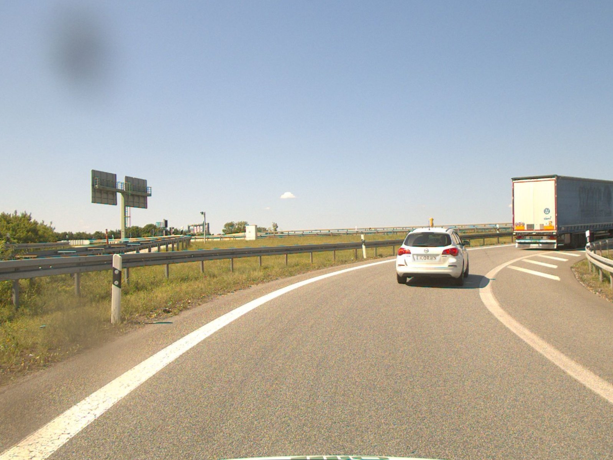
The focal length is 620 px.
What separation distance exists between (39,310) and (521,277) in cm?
1496

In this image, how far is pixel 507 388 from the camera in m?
6.23

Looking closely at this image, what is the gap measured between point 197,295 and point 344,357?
6.16 m

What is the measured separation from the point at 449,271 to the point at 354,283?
277 centimetres

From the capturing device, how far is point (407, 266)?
51.8ft

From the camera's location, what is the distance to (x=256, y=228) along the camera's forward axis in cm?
7455

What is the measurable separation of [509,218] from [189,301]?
26888 millimetres

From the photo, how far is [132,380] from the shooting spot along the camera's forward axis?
6.20m

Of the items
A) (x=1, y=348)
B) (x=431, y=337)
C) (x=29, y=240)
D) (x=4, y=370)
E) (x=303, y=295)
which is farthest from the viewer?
(x=29, y=240)

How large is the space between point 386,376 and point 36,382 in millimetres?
3573

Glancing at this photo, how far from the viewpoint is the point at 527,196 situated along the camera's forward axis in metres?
35.0

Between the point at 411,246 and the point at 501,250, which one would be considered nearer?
the point at 411,246

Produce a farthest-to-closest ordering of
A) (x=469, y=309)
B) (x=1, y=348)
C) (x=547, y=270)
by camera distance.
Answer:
(x=547, y=270) → (x=469, y=309) → (x=1, y=348)

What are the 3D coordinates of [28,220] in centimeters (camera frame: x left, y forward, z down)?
(2009, 4469, -66)

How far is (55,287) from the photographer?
41.5ft

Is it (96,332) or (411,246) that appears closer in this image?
(96,332)

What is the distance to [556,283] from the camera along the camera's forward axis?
1780 cm

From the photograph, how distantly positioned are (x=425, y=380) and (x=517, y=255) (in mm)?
25914

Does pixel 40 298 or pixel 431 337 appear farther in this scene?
pixel 40 298

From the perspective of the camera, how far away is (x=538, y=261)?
26504 mm

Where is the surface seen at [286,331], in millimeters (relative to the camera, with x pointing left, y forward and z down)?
(304, 9270, 1449)

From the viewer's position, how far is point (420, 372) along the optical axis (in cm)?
683

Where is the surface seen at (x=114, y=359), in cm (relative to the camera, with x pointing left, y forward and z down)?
(223, 719, 143)
